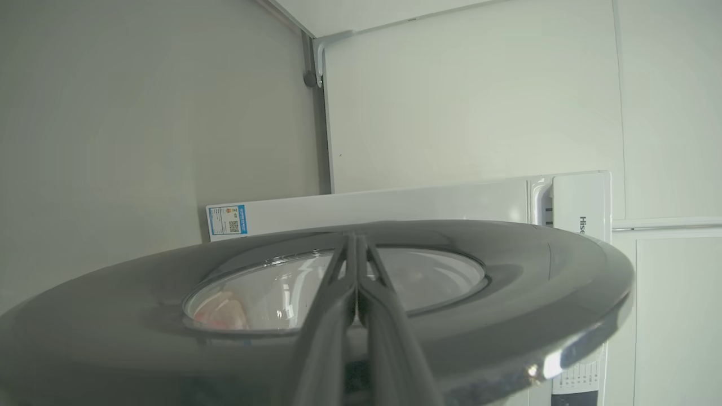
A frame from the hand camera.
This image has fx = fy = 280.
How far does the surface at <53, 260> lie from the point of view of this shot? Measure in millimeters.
376
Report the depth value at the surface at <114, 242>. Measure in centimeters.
46
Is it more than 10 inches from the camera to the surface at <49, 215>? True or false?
True.
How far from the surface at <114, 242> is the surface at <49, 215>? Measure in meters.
0.10
